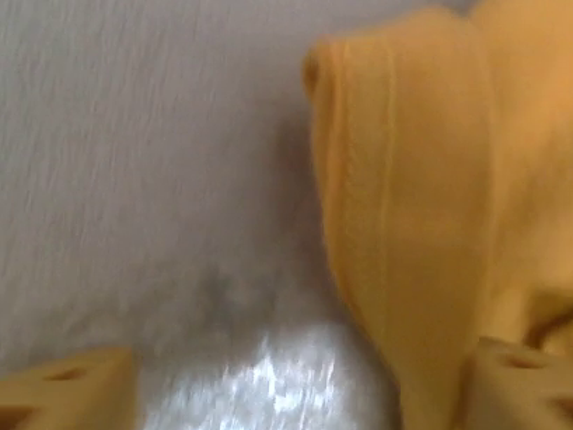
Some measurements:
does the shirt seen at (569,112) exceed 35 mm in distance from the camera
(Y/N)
Y
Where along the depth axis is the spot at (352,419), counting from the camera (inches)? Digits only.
4.4
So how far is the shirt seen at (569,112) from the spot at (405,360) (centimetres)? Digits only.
4.7
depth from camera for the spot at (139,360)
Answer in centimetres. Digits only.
9.5
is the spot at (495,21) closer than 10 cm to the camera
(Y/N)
Y
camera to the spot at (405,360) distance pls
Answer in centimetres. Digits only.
8.8
